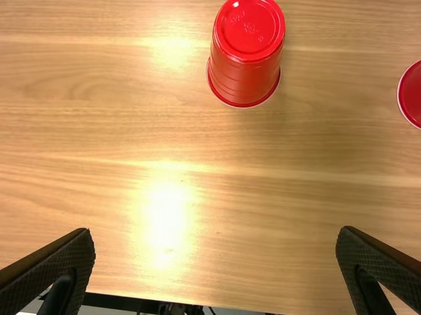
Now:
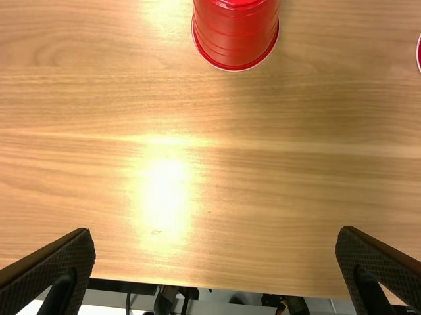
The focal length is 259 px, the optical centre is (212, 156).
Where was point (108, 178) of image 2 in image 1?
[127, 199]
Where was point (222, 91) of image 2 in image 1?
[231, 125]
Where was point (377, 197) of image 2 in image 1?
[371, 222]
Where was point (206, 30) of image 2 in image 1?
[221, 76]
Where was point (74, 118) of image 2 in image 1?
[100, 145]
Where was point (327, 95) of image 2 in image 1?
[323, 130]
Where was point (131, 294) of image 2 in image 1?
[141, 313]
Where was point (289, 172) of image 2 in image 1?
[290, 198]
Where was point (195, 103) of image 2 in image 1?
[208, 134]
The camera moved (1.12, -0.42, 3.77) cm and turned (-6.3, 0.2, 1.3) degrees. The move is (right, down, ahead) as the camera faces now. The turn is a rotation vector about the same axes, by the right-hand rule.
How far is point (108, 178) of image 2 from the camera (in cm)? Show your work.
In image 1: (127, 199)
Lens distortion: small
Corrected for the turn = (127, 199) rotated by (6.3, -0.2, -1.3) degrees = (128, 172)
Shift in x = 128 − 108 = 20 px
Pixels from centre = 128 − 212 = -84 px
Depth = (focal length × move right − pixels from centre × move ahead) / shift = (259 × 1.12 − (-84) × 3.77) / 20 = (290.08 − (-316.68)) / 20 = 606.76 / 20 = 30.3 cm
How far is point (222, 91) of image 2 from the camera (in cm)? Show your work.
In image 1: (231, 125)
Lens distortion: small
Corrected for the turn = (231, 125) rotated by (6.3, -0.2, -1.3) degrees = (229, 95)
Shift in x = 229 − 222 = 7 px, too small to triangulate
Depth ≈ 29.3 cm
